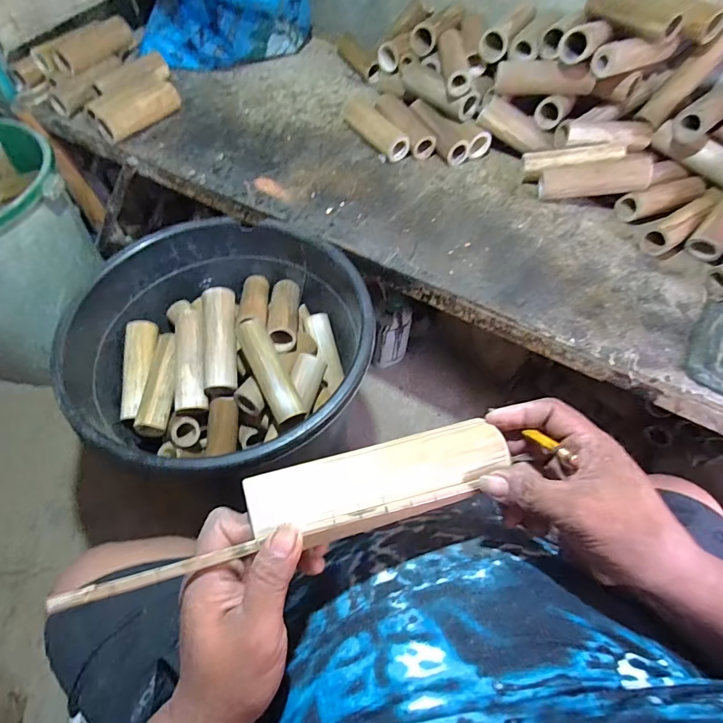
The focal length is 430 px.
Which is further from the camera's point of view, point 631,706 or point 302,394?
point 302,394

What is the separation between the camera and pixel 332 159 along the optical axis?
0.930m

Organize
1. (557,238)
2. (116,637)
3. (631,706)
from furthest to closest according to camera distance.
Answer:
(557,238) > (116,637) > (631,706)

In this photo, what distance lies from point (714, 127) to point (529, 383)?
25.39 inches

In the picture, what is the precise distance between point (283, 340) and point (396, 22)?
0.900 meters

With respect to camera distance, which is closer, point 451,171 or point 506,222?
point 506,222

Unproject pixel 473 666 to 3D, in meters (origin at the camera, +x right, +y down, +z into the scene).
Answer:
(0.064, 0.176, 0.247)

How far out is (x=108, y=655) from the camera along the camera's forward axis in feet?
1.437

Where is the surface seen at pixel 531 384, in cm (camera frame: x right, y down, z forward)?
(44.7, 6.2, 115.9)

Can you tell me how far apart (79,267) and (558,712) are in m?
1.198

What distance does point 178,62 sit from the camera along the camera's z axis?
106.6cm

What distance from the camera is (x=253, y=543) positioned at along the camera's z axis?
0.249 metres

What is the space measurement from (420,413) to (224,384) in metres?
0.637

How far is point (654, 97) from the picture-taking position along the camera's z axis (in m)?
0.893

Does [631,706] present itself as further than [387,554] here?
No

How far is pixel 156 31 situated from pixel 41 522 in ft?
3.960

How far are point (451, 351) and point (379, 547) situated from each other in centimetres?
96.3

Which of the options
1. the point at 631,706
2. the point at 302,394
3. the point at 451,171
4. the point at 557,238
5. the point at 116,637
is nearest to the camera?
the point at 631,706

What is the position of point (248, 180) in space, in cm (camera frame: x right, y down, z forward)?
(-22.6, -36.2, 86.9)

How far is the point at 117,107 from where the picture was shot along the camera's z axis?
0.906 metres

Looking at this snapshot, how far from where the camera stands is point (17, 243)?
883 millimetres

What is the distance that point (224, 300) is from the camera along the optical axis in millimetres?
751

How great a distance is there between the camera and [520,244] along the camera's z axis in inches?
31.67
